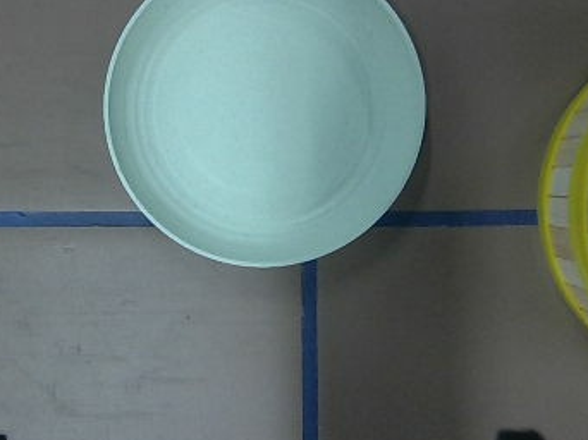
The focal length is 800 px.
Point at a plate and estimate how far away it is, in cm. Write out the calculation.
Position in the image: (267, 86)
Edge pixels: (104, 106), (423, 106)
Apparent span = 423 - 104 = 319 px
True span ≈ 20.0 cm
Distance from the camera = focal length · true span / apparent span = 800 · 20.0 / 319 = 50.2 cm
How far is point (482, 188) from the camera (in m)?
0.511
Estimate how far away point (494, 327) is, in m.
0.510
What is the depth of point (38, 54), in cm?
53.8
